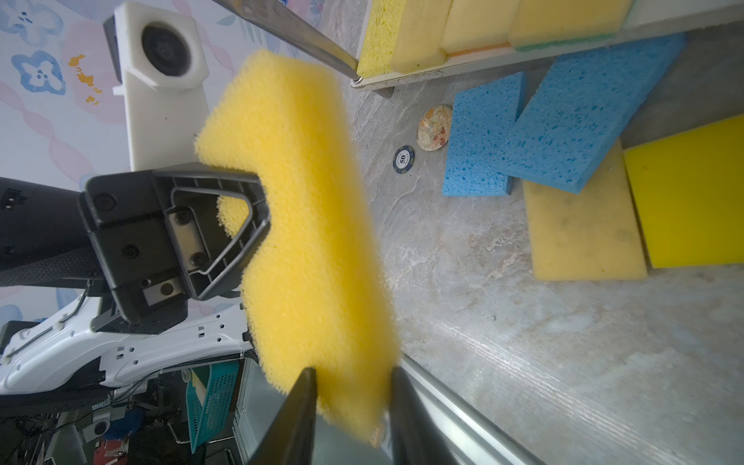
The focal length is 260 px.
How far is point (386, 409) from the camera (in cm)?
8.3
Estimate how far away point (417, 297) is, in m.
0.357
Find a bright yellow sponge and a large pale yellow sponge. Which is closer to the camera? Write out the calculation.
Bright yellow sponge: pixel (314, 241), depth ≈ 7.8 cm
Large pale yellow sponge: pixel (370, 65), depth ≈ 35.4 cm
Compare the depths: 7.8 < 35.4
Closer: bright yellow sponge
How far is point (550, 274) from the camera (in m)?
0.229
